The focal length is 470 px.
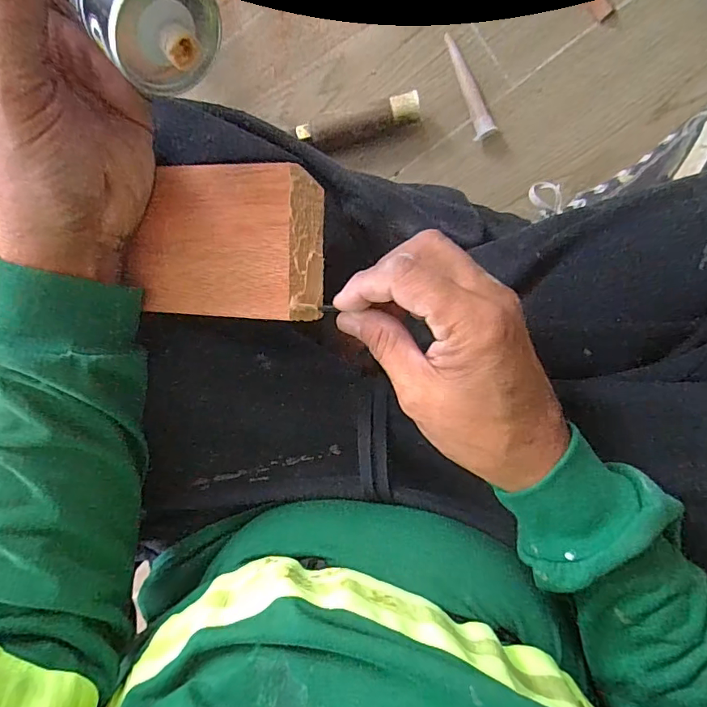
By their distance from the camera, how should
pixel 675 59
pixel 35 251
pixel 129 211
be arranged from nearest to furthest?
1. pixel 35 251
2. pixel 129 211
3. pixel 675 59

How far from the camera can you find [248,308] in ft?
0.895

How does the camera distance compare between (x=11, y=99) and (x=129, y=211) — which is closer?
(x=11, y=99)

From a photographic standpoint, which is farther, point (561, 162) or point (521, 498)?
point (561, 162)

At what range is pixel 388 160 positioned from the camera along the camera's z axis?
0.462m

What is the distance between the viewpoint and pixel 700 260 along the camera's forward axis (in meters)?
0.265

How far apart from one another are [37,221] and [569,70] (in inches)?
18.07

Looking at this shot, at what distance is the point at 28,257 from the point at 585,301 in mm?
324

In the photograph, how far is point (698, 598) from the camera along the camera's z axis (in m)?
0.249

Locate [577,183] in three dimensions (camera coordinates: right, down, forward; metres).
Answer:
(0.212, -0.161, 0.446)

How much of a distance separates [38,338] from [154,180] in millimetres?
108

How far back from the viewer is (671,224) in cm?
27.6

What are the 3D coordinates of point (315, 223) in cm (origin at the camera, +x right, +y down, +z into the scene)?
(-2.1, -7.3, 26.4)

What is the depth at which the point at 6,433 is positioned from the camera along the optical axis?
253mm

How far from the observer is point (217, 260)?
27.4 centimetres

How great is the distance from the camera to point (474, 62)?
446 millimetres

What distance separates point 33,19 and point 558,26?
1.431 feet

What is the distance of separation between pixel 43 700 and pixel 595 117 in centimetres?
59.2

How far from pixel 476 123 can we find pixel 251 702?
469 mm

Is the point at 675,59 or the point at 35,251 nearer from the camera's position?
the point at 35,251

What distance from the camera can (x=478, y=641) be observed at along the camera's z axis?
0.243m

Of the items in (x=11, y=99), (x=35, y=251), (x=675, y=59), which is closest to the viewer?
(x=11, y=99)

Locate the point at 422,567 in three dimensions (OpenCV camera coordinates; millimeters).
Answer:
(41, 128, 281)
